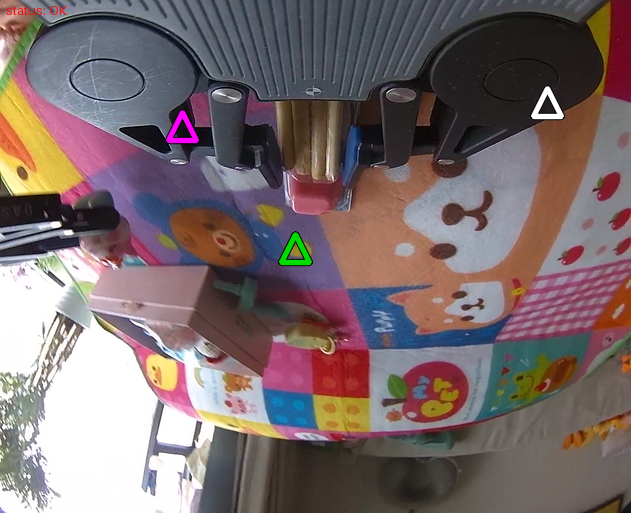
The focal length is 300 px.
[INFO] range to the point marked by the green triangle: 25.1 centimetres
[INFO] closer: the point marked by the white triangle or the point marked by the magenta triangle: the point marked by the white triangle
